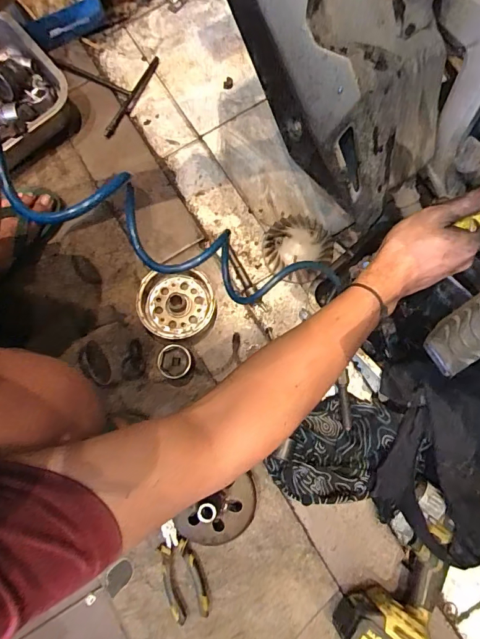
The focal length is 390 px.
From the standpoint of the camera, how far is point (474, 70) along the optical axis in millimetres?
355

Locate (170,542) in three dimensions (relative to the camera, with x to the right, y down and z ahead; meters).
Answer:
(-0.104, 0.333, 0.578)

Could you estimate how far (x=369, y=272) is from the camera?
386mm

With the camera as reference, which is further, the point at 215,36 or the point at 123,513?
the point at 215,36

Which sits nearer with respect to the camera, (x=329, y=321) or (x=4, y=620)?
(x=4, y=620)

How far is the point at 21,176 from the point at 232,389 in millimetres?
631

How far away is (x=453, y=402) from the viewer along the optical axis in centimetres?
51.5

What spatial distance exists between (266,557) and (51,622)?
33.5 cm

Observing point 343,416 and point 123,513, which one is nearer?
point 123,513

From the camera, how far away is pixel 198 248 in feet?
2.253

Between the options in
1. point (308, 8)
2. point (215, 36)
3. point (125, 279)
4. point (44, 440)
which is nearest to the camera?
point (44, 440)

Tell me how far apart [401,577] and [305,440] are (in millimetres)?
245

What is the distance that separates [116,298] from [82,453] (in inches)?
17.93

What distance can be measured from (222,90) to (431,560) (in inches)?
33.80

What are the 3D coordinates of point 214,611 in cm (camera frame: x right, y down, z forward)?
(-3.8, 43.1, 57.3)

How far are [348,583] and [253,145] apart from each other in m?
0.743

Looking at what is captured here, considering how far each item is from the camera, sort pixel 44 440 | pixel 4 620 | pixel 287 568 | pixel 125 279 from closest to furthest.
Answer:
pixel 4 620, pixel 44 440, pixel 287 568, pixel 125 279

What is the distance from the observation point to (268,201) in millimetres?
703

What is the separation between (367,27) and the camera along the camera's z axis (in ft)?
1.117

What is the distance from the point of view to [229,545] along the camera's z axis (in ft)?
1.942

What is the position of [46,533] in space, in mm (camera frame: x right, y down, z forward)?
(-105, 116, 210)

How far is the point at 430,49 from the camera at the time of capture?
35.3 cm

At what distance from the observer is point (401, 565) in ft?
1.944
